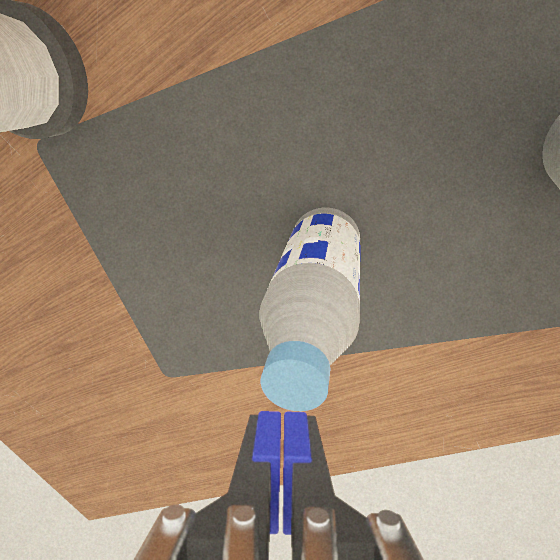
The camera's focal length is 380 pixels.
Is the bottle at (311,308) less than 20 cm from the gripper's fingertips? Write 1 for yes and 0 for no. 1
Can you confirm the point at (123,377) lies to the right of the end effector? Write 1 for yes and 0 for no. 0
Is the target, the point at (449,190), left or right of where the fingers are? right
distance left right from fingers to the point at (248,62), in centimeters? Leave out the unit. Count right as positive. -2.5
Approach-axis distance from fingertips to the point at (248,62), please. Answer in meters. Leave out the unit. 0.162
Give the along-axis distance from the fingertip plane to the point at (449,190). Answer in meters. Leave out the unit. 0.165
